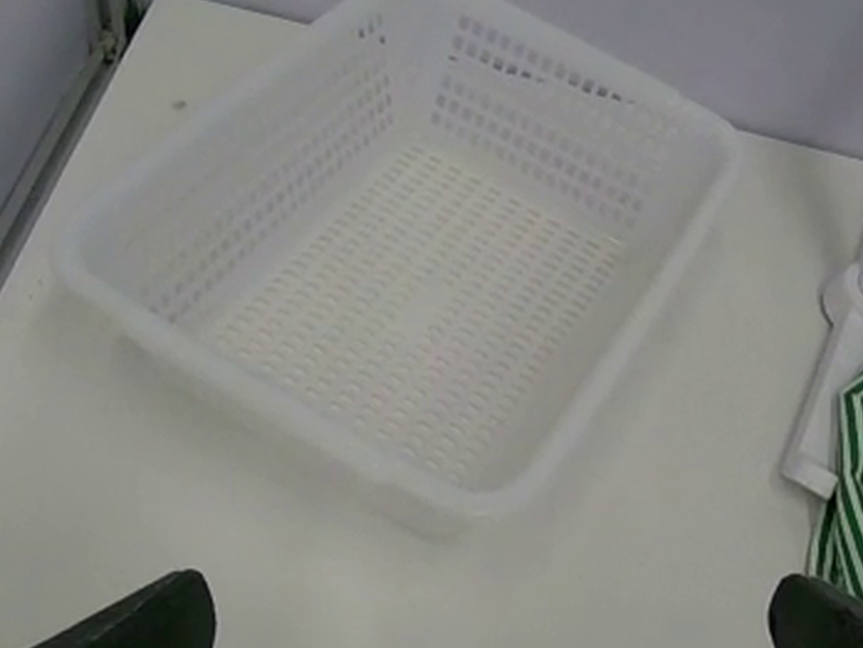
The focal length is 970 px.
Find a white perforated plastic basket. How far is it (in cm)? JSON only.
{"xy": [414, 246], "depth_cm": 62.7}
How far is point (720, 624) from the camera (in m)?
0.530
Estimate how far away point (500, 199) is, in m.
0.669
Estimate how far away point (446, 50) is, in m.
0.642
